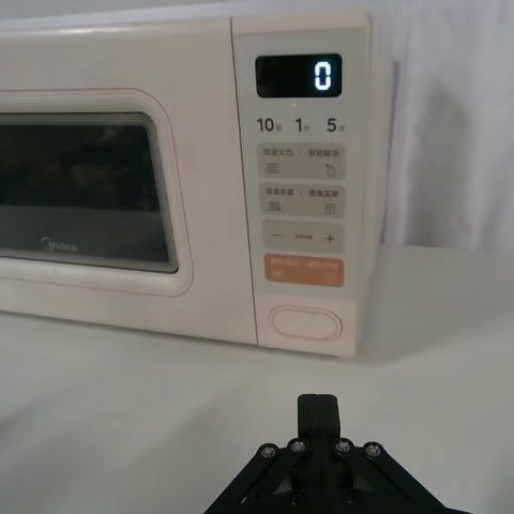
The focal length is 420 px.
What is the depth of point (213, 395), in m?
0.318
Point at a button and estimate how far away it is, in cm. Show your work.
Pixel: (295, 321)
Endpoints: (270, 319), (341, 326)
Size in pixels = sqrt((341 - 270)^2 + (326 - 319)^2) = 71 px
Actual size ≈ 5.5 cm
Depth = focal length * actual size / size in pixels = 420 * 5.5 / 71 = 32.5 cm
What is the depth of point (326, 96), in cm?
25.1
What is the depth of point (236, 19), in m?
0.246
